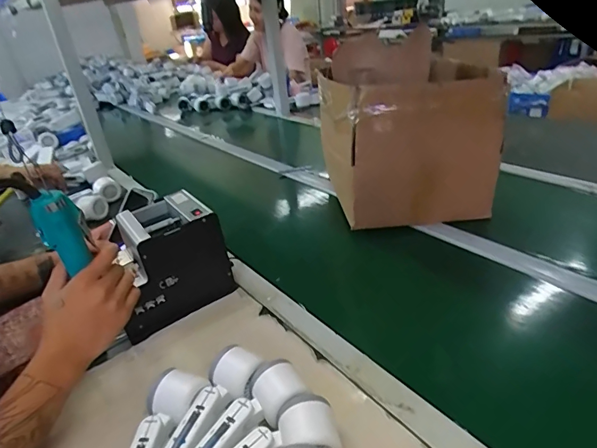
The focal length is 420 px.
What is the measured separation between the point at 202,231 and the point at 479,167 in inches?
19.58

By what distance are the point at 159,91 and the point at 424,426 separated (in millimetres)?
1972

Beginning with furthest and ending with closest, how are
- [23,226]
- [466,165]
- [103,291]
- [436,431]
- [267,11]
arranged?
[267,11] > [23,226] > [466,165] > [103,291] > [436,431]

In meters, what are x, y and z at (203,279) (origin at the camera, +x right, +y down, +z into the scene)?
(-0.151, 0.089, 0.676)

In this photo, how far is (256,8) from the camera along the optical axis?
71.82 inches

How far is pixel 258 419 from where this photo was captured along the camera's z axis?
0.455 meters

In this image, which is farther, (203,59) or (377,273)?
(203,59)

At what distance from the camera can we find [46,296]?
1.729 ft

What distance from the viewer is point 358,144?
0.734 meters

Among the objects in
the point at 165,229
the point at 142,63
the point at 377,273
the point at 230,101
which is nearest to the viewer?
the point at 165,229

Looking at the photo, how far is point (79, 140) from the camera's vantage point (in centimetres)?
139.0

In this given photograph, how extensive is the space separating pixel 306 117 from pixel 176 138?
0.991 meters

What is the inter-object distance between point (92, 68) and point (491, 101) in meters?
2.139

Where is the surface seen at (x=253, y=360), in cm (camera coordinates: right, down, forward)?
(-5.4, 16.1, 50.1)

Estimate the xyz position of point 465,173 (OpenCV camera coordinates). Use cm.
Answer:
(30.2, -9.2, 76.6)

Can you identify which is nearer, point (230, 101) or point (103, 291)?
point (103, 291)

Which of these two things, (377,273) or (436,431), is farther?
(377,273)

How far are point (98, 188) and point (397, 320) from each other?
78.8 cm

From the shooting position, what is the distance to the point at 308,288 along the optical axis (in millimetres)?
934

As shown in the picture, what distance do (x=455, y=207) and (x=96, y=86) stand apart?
212.2cm

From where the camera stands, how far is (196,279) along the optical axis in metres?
0.669

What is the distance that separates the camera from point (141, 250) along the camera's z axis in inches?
23.60

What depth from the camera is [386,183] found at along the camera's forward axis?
77.7 cm
